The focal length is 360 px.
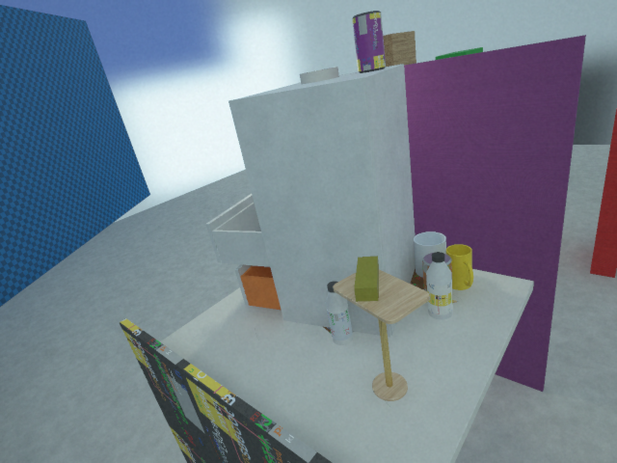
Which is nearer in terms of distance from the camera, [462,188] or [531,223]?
[531,223]

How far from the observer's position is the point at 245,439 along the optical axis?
2.193ft

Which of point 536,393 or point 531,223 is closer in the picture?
point 531,223

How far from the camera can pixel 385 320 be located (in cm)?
58.1

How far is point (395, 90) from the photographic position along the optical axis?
85.8cm

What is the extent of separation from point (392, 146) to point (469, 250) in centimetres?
38.0

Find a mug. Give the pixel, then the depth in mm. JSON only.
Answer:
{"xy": [461, 266], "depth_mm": 973}

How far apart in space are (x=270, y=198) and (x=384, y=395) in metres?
0.490

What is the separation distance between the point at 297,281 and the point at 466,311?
43.7 cm

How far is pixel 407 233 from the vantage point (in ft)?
3.354

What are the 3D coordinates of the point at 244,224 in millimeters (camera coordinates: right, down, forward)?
(-202, -23, 1139)

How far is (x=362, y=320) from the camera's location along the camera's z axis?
90.1 centimetres

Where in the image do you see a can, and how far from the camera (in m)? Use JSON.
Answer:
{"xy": [368, 41], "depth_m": 0.822}

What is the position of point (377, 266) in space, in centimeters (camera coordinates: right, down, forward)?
(12.9, 6.6, 67.7)

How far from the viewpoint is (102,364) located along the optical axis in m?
2.199

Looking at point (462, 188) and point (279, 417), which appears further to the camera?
point (462, 188)

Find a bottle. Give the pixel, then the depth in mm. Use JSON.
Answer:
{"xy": [338, 316], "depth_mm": 855}

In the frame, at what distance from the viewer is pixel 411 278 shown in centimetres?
109.1

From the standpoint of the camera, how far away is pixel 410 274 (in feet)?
3.528

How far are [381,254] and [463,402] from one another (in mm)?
325
